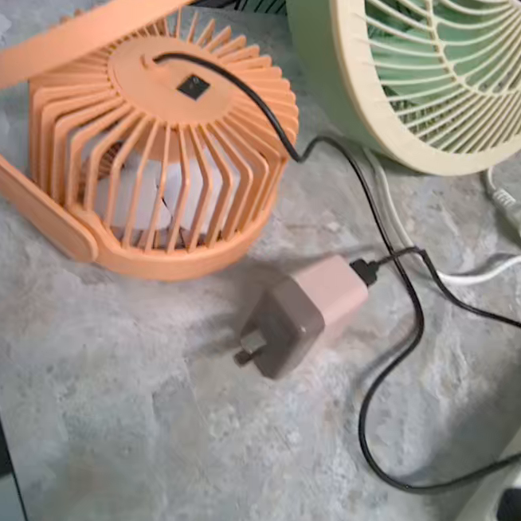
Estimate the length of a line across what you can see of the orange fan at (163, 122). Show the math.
Real size: about 13.9 cm
Edge pixels: (16, 207), (271, 61)
Size in pixels = sqrt((271 - 16)^2 + (207 - 61)^2) = 294 px
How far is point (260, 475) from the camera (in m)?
0.207
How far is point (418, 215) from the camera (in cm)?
32.8
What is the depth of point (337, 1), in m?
0.252
